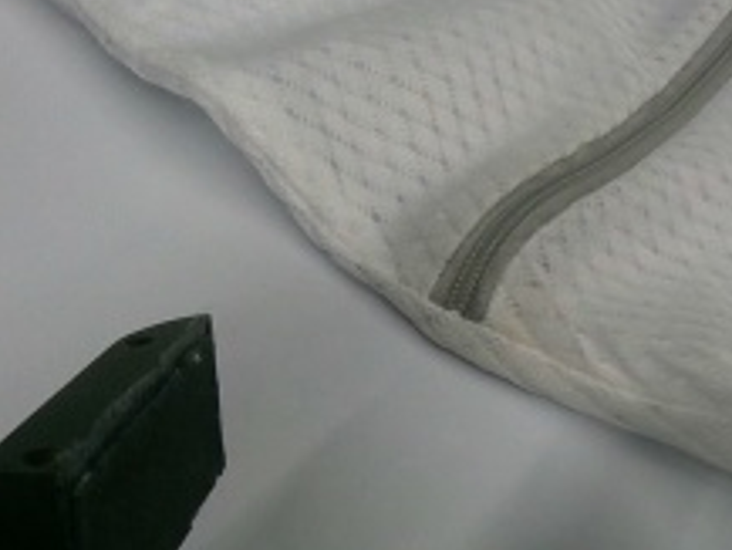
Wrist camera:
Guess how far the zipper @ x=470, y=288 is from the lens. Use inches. 5.5 inches
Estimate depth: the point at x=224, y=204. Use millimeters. 155 millimeters
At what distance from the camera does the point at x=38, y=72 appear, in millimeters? 172 millimeters
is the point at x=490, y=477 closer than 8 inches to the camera Yep
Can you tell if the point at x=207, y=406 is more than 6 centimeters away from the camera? Yep
